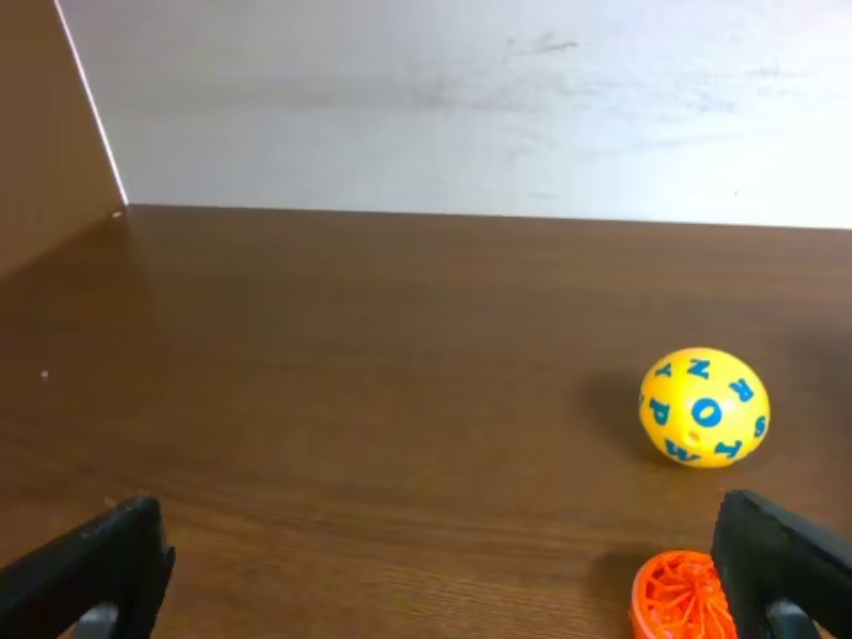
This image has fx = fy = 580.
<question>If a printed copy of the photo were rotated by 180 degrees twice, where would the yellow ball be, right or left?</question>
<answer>right</answer>
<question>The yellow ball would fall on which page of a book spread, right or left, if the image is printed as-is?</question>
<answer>right</answer>
